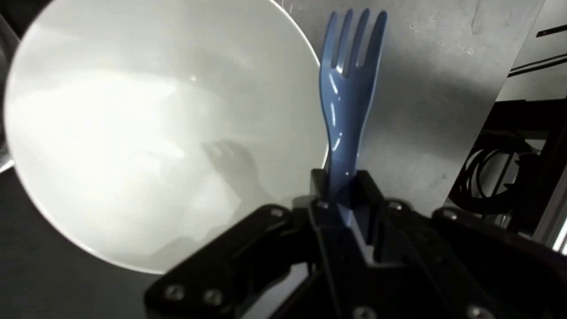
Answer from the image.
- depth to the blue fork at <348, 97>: 0.15 m
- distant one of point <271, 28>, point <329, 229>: point <271, 28>
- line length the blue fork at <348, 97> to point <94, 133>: 0.16 m
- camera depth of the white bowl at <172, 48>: 0.22 m
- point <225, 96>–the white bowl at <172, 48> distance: 0.05 m
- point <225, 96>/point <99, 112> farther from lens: point <225, 96>
